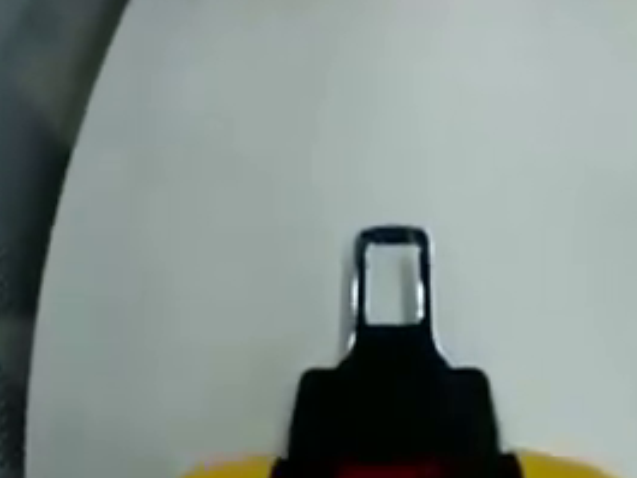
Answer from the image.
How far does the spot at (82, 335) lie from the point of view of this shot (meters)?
~0.155 meters.
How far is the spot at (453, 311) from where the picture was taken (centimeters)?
~14.1 centimeters.
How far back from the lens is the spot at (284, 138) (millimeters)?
~179 millimeters.
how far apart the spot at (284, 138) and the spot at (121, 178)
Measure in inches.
~2.5 inches.
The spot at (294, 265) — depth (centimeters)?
~15.5 centimeters.
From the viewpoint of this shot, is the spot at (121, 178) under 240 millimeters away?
Yes.
